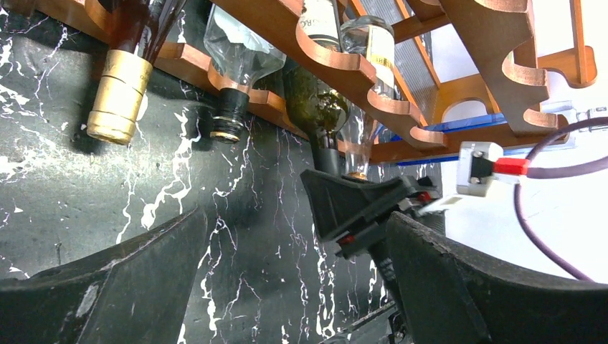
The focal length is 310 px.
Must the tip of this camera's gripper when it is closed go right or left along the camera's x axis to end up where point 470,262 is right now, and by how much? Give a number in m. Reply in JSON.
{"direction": "right", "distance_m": 0.047}

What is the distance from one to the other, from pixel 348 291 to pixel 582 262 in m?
0.57

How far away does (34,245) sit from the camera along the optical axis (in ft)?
0.68

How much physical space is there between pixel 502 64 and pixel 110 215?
1.036 ft

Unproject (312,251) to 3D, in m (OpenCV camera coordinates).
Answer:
(0.018, 0.102, 0.416)

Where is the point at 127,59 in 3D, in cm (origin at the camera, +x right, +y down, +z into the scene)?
(-12.0, -8.0, 21.4)

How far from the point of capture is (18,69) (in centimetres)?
20.9

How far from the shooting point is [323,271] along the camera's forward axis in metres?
0.43

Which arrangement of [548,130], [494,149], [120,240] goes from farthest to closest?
[548,130], [120,240], [494,149]

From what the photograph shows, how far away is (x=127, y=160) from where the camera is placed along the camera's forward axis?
256 millimetres

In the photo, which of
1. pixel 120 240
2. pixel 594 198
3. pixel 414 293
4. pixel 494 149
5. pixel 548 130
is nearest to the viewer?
pixel 414 293

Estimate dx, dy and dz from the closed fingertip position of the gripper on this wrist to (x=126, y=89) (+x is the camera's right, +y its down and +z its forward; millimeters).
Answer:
(-117, -77, 65)

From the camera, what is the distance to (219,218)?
1.035 ft

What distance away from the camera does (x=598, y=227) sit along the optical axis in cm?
64.2

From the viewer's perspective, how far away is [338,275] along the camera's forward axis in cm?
45.6

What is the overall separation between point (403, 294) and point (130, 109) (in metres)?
0.21

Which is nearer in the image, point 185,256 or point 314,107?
point 185,256

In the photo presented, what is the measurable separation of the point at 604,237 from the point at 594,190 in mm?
97

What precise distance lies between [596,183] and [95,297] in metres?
0.89

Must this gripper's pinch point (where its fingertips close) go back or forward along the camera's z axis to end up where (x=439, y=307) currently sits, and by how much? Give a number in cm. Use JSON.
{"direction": "back", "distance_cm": 5.9}

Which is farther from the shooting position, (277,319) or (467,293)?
(277,319)

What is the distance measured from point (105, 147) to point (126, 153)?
1.6 cm

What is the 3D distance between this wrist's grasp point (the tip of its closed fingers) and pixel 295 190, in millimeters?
252

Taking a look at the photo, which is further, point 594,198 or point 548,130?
point 594,198

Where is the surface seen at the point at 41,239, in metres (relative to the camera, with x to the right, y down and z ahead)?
(-0.177, 0.045, 0.211)

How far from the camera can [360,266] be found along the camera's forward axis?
1.636 ft

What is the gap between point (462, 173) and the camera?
0.759 feet
